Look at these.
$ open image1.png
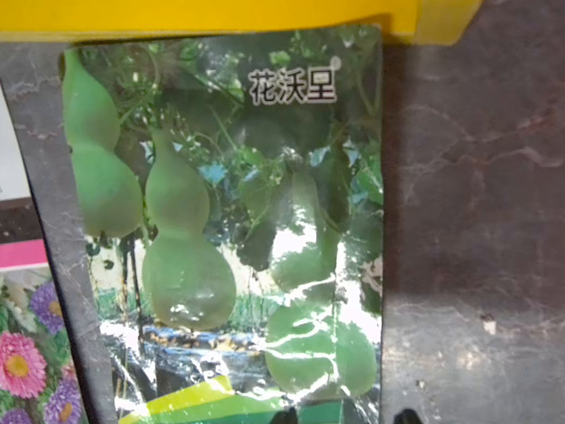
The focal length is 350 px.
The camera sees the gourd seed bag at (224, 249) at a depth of 5.4 inches.
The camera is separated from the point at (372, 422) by 5.1 inches.
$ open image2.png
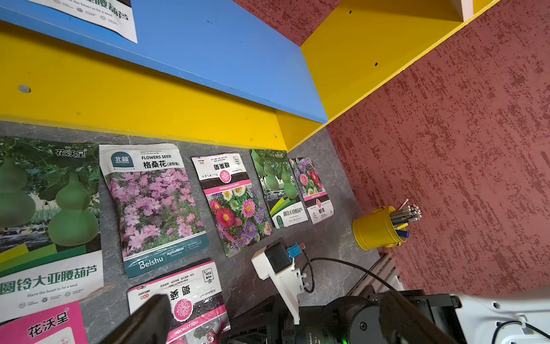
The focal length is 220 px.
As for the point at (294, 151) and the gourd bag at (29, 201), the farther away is the point at (294, 151).
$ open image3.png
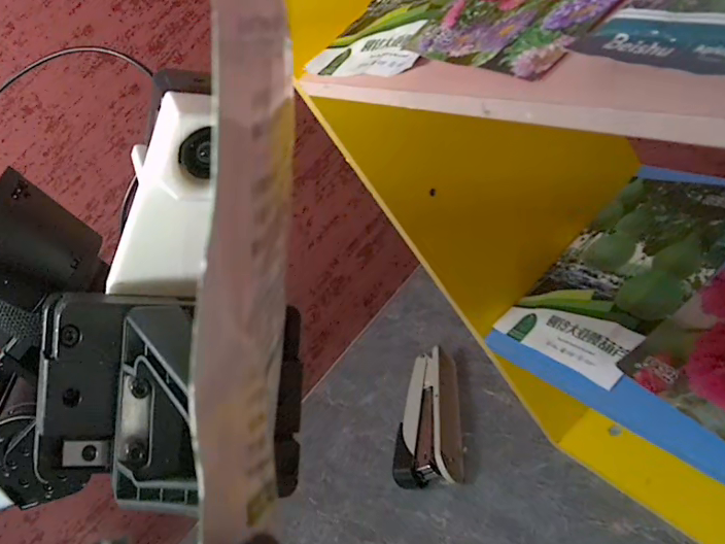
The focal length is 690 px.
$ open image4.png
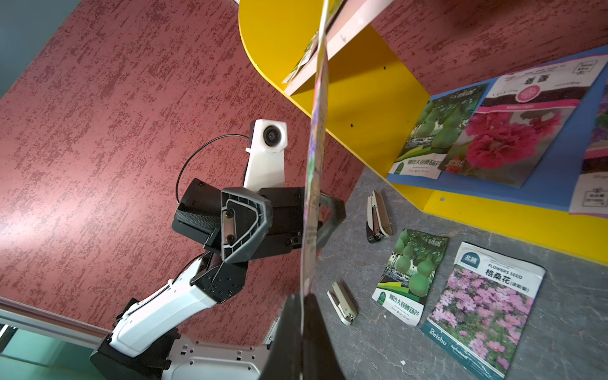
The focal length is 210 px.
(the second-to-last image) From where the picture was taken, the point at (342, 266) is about 40.0 inches away.
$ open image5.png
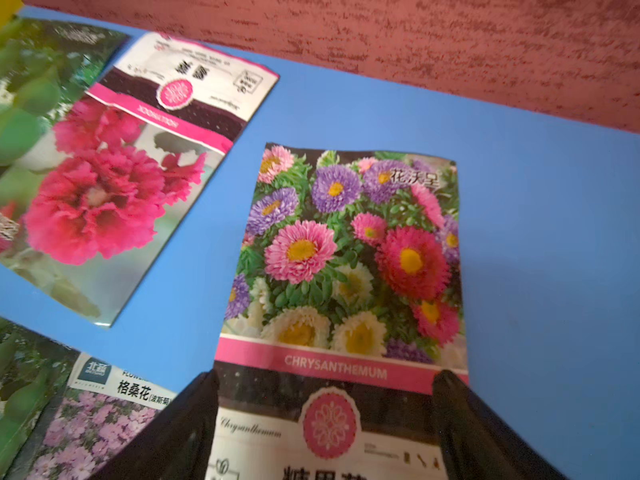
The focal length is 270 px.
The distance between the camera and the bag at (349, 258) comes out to 5.3 inches.
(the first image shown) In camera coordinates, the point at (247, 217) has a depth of 5.1 inches.
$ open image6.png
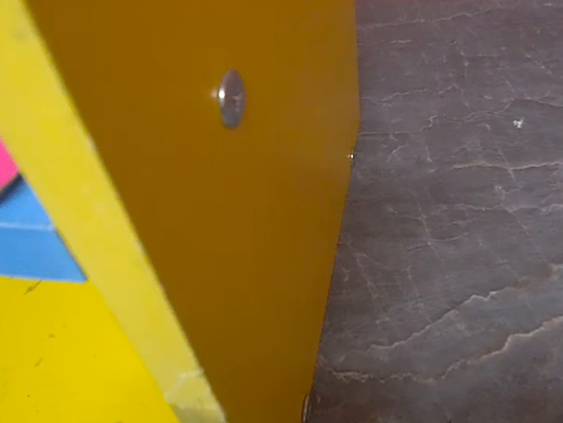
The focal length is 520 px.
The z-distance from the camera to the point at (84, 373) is 8.5 inches.
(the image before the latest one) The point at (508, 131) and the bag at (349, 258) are 4.9 inches apart.
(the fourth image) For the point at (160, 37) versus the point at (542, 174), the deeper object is the point at (160, 37).
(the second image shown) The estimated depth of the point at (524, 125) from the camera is 21.3 inches.
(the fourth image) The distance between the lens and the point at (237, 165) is 28.1 inches.
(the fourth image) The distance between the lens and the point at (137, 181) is 24.3 inches.
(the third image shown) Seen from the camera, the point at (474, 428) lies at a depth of 30.6 inches.
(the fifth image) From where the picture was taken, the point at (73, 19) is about 8.4 inches away.
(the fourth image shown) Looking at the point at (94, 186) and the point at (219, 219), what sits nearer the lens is the point at (219, 219).
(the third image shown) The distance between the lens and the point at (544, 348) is 23.4 inches.
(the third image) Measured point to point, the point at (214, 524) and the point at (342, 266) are 36.7 inches apart.
